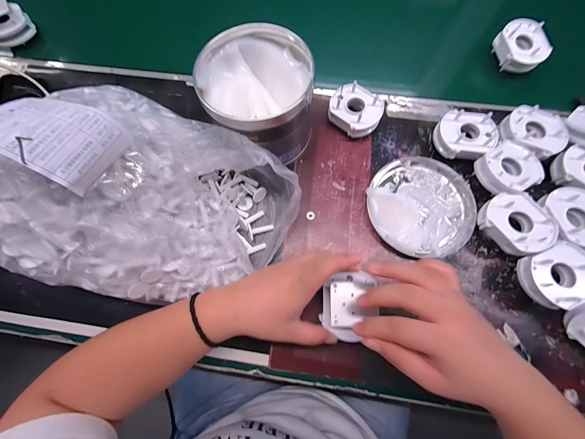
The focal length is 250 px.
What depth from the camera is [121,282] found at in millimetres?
258

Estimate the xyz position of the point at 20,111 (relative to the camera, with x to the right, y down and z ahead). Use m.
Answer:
(-0.221, -0.087, 0.203)

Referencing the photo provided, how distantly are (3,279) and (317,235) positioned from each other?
0.391 meters

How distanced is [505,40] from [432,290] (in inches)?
16.03

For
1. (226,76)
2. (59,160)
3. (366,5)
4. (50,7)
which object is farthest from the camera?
(366,5)

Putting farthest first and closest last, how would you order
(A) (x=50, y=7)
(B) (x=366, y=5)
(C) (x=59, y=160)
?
(B) (x=366, y=5) > (A) (x=50, y=7) > (C) (x=59, y=160)

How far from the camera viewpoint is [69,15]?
44.5 centimetres

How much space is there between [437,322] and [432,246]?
0.142 metres

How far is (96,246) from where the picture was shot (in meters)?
0.240

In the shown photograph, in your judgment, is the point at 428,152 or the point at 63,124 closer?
the point at 63,124

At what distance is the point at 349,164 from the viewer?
33.9 cm

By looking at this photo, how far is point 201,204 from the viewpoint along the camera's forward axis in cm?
29.1

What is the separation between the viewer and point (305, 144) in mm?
347

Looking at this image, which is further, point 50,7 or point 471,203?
point 50,7

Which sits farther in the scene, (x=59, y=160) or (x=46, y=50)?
(x=46, y=50)

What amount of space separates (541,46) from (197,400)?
746 millimetres

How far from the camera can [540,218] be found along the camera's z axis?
27.8 cm

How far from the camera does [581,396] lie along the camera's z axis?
256mm

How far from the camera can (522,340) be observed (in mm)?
272

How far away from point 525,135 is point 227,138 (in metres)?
0.355

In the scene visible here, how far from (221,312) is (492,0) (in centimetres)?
91.8

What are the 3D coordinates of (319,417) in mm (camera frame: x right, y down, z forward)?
(37, 274, 345)

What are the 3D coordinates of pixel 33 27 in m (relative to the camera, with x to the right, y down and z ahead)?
(-0.424, -0.314, 0.408)
